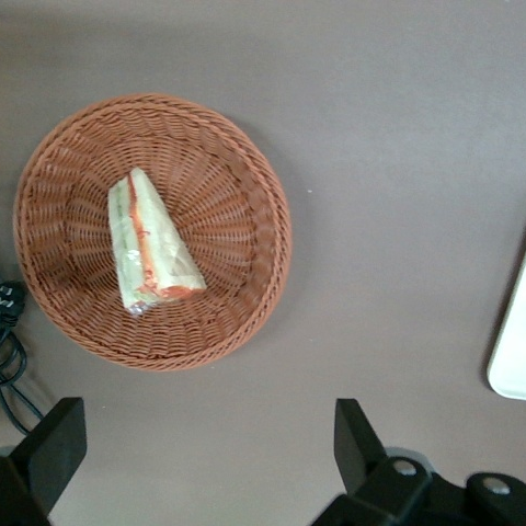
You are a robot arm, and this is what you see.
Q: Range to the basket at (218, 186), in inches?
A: ~18.1 inches.
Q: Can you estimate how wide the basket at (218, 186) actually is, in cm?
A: ~28.9 centimetres.
